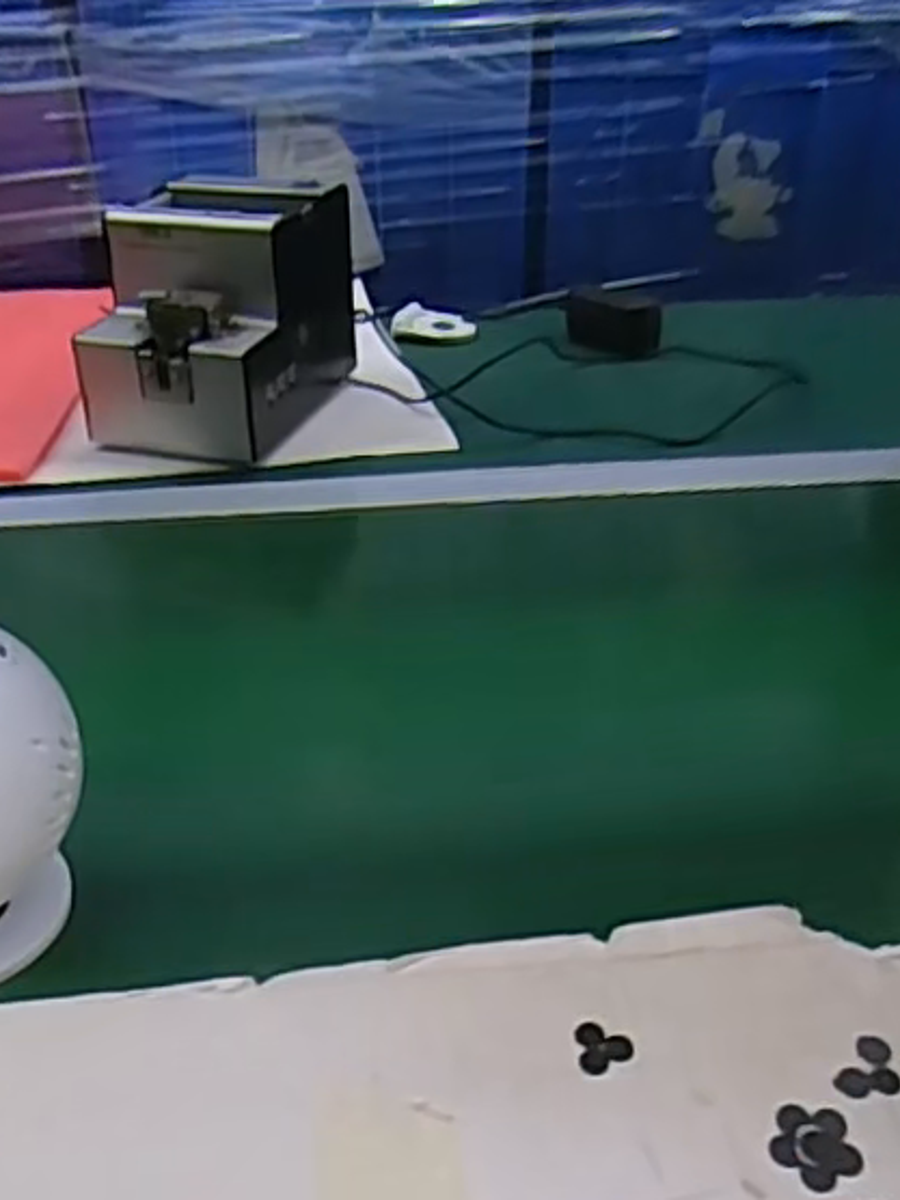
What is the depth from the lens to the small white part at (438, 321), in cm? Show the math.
Edge pixels: (388, 321), (477, 331)
True size across the view ≈ 7.7 cm
Size in the image = sqrt((477 - 388)^2 + (331 - 321)^2) = 90 px
Focal length ≈ 1200 px
Depth = focal length * true size / size in the image = 1200 * 7.7 / 90 = 102.7 cm
